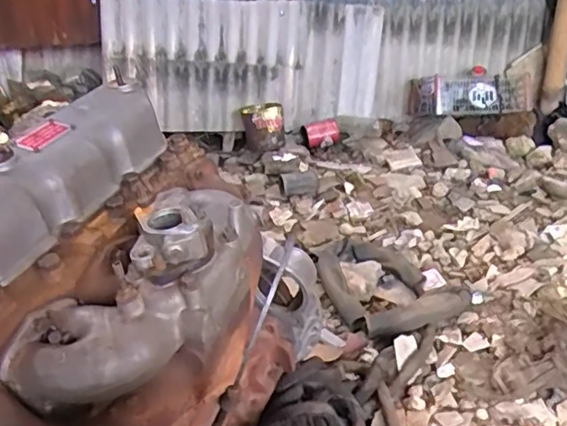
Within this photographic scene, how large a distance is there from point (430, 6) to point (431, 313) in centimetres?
141.3

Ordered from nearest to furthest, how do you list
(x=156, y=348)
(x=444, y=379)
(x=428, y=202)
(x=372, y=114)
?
(x=156, y=348) < (x=444, y=379) < (x=428, y=202) < (x=372, y=114)

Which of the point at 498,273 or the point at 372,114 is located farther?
the point at 372,114

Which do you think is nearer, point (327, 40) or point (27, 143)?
point (27, 143)

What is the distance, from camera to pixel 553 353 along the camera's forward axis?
1.210 meters

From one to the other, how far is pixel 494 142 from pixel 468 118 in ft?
0.482

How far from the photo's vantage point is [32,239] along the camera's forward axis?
58.7 cm

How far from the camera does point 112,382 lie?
500 millimetres

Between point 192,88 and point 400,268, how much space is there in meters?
1.141

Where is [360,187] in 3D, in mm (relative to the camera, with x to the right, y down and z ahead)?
(263, -87, 2000)

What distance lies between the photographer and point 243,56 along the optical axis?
2.212 metres

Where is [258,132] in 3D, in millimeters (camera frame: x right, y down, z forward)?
(-98, -316, 2276)

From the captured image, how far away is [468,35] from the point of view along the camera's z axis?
2346 millimetres

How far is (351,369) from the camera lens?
119.3cm

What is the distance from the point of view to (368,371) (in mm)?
1157

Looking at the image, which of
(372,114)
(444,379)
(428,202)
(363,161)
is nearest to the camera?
(444,379)

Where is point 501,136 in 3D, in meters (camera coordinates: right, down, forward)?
(0.858, -0.301, 2.295)

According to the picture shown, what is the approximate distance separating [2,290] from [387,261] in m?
1.130

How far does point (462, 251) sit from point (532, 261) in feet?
0.593

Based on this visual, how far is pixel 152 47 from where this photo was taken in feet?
6.654

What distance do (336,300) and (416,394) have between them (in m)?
0.344

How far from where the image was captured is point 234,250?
1.937ft
